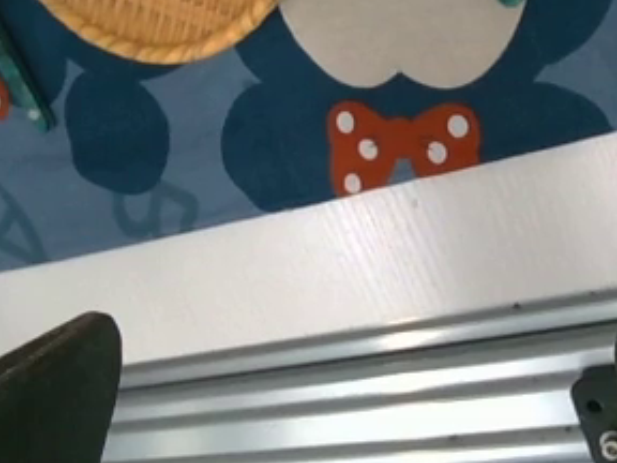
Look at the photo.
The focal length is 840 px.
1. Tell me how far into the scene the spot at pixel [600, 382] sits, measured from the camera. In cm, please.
37.8 cm
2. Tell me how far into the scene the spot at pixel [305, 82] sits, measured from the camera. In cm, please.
39.2 cm
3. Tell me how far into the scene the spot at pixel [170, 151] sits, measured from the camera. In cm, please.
44.7 cm
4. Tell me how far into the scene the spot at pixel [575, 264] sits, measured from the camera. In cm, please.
36.6 cm
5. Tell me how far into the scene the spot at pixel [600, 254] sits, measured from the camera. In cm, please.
35.8 cm
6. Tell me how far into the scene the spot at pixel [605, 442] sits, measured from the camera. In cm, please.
38.8 cm
